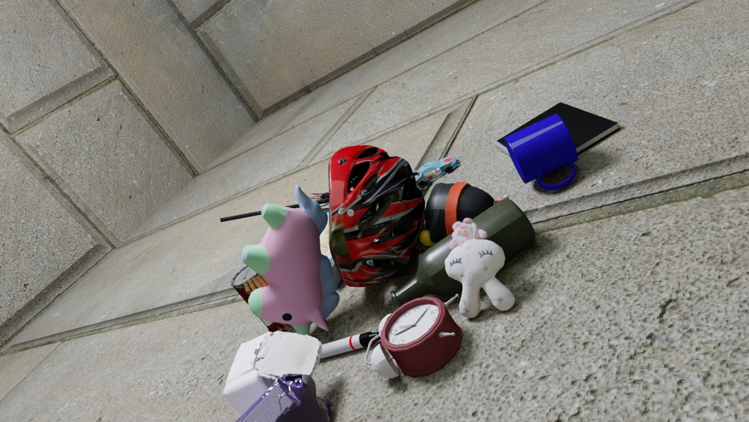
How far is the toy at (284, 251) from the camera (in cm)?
84.4
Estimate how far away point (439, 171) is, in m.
1.101
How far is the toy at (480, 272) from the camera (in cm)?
67.3
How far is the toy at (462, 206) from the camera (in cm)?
80.7
